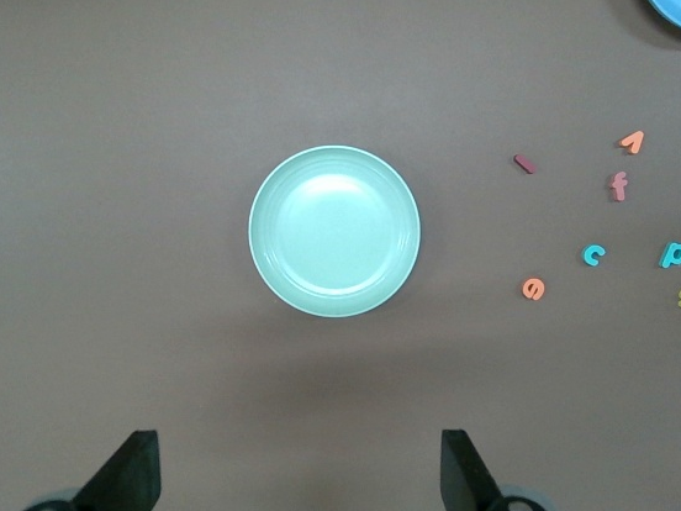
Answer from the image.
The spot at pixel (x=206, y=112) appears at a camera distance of 55.7 centimeters.
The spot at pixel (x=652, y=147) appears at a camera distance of 55.9 centimeters.
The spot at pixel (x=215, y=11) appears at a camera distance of 54.2 centimeters.
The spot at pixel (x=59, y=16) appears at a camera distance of 54.4 centimeters.
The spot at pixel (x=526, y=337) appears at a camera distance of 58.9 centimeters.
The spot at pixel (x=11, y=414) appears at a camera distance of 60.5 centimeters.
